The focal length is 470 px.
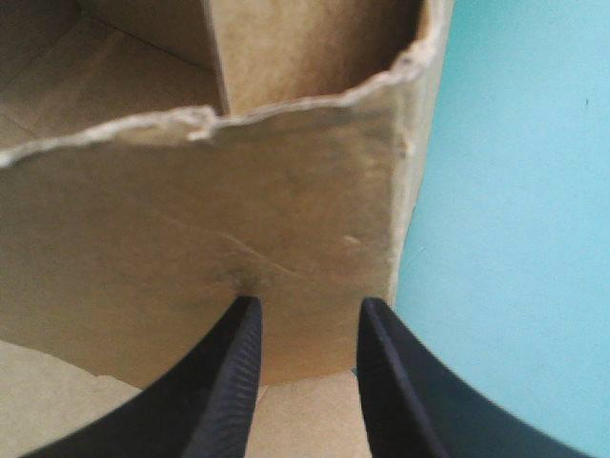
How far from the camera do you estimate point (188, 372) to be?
0.083 m

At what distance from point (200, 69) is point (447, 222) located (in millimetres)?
171

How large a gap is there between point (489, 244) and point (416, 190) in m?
0.044

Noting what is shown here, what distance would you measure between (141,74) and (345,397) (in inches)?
8.61

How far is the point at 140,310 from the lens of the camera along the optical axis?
0.428ft

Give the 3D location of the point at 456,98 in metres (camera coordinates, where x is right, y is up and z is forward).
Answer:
(0.087, 0.062, 0.272)

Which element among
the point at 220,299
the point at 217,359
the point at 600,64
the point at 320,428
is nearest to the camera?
the point at 217,359

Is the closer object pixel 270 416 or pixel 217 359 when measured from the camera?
pixel 217 359

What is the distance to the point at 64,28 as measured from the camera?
0.309 meters

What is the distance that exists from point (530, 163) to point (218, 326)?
210 mm

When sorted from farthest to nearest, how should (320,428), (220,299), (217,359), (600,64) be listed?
(600,64), (320,428), (220,299), (217,359)

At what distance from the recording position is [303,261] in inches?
4.41

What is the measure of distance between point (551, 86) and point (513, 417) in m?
0.245

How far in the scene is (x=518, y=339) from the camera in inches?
8.49

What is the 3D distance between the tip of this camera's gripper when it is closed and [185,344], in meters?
0.054

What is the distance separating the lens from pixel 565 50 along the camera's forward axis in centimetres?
27.7

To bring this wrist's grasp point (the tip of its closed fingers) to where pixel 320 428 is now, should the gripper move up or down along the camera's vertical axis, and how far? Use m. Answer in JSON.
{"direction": "down", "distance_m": 0.064}

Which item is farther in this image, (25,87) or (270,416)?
(25,87)

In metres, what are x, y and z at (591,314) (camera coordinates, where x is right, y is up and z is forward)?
(0.131, -0.049, 0.216)

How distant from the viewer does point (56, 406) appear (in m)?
0.213

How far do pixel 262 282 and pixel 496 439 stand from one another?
67 mm

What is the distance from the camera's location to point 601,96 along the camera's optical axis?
0.261 metres

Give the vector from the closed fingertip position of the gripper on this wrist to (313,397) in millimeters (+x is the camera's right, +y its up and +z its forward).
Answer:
(3, -52, 88)

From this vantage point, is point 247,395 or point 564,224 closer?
point 247,395

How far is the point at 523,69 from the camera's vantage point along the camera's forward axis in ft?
0.903

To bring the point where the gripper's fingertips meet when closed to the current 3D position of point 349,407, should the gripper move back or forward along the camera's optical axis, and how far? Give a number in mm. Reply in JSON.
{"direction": "forward", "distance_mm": 86}

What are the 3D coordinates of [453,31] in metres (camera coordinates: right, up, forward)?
(0.092, 0.109, 0.293)
